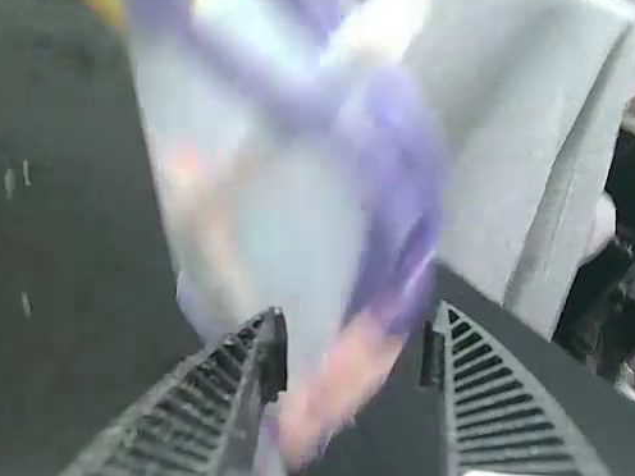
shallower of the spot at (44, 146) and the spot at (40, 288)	The spot at (40, 288)
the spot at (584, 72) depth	0.519m
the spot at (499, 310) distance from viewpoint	0.469m
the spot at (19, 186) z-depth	0.415m
